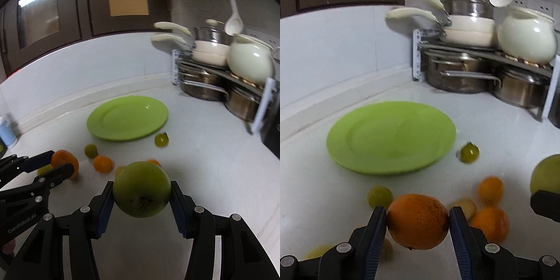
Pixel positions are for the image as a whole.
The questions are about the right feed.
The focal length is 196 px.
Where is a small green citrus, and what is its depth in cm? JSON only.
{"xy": [470, 153], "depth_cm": 28.0}
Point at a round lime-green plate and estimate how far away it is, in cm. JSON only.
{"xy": [391, 136], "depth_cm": 33.7}
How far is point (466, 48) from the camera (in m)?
0.42
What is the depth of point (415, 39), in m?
0.48
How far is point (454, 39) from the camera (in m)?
0.44
